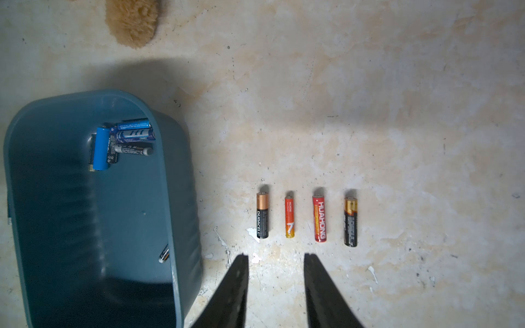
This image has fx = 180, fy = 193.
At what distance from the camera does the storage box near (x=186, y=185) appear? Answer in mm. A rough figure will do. 202 mm
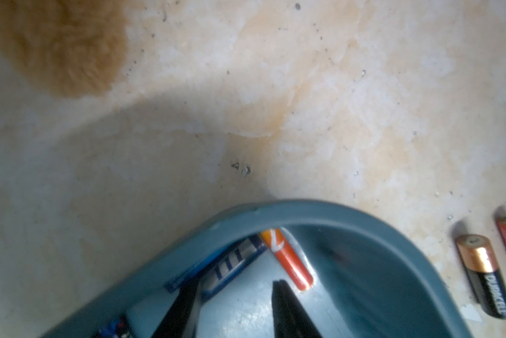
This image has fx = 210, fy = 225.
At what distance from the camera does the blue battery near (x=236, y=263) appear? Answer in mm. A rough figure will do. 105 mm
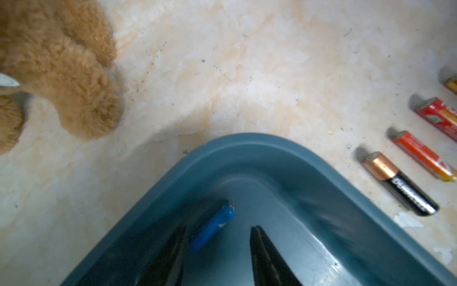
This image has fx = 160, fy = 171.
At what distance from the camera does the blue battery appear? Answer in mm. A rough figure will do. 121 mm
